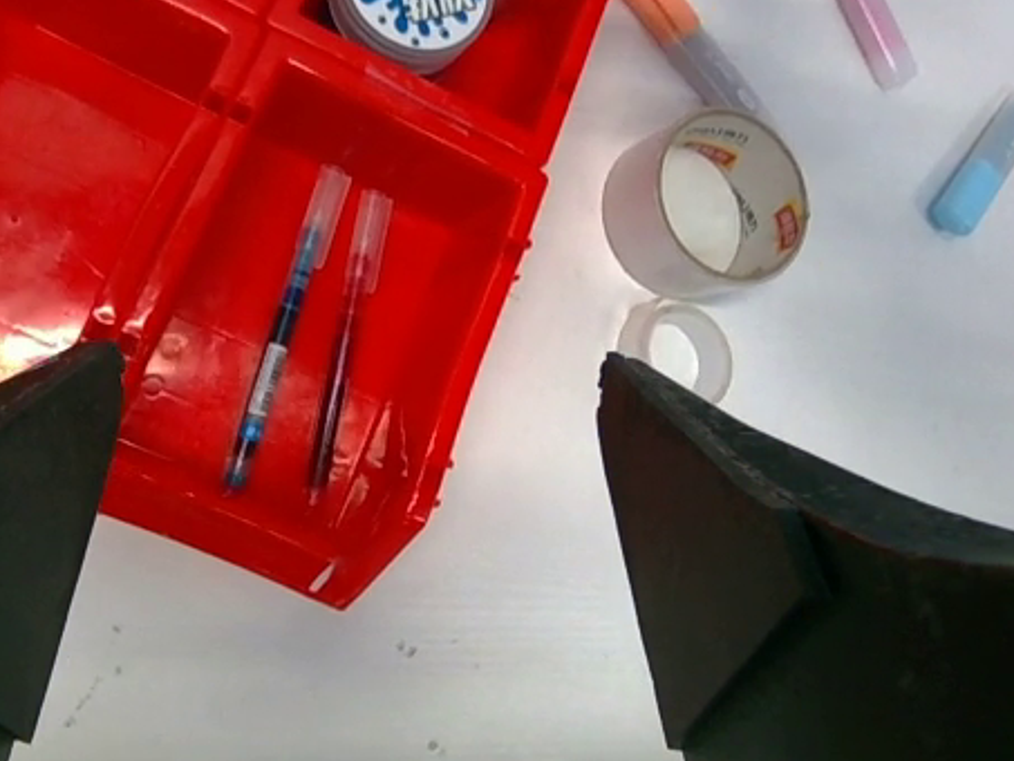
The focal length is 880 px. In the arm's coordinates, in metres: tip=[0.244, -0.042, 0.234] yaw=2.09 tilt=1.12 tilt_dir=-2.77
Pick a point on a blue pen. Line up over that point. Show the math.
Blue pen: at (283, 325)
Going straight down, the gripper lands at: (218, 424)
Error right in the image ≈ 0.024 m
Error up in the image ≈ 0.042 m
Image right, in the arm's axes = (cos(yaw), sin(yaw)) = (cos(2.09), sin(2.09)) = (-0.496, 0.868)
Image up, in the arm's axes = (-sin(yaw), cos(yaw)) = (-0.868, -0.496)
Move = error right · image right + error up · image up = 0.024 · (-0.496, 0.868) + 0.042 · (-0.868, -0.496) = (-0.048, 0.000) m
Goal = tip + move = (0.244, -0.042) + (-0.048, 0.000) = (0.196, -0.042) m
Length of the move = √((-0.048)² + 0.000²) = 0.048 m
Already lined up (within 0.02 m)? 0.048 ≥ 0.02, so no
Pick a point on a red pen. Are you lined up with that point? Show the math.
Red pen: at (348, 332)
Going straight down, the gripper lands at: (218, 424)
Error right in the image ≈ 0.052 m
Error up in the image ≈ 0.041 m
Image right, in the arm's axes = (cos(yaw), sin(yaw)) = (cos(2.09), sin(2.09)) = (-0.496, 0.868)
Image up, in the arm's axes = (-sin(yaw), cos(yaw)) = (-0.868, -0.496)
Move = error right · image right + error up · image up = 0.052 · (-0.496, 0.868) + 0.041 · (-0.868, -0.496) = (-0.061, 0.025) m
Goal = tip + move = (0.244, -0.042) + (-0.061, 0.025) = (0.183, -0.017) m
Length of the move = √((-0.061)² + 0.025²) = 0.066 m
Lined up (within 0.02 m)? 0.066 ≥ 0.02, so no
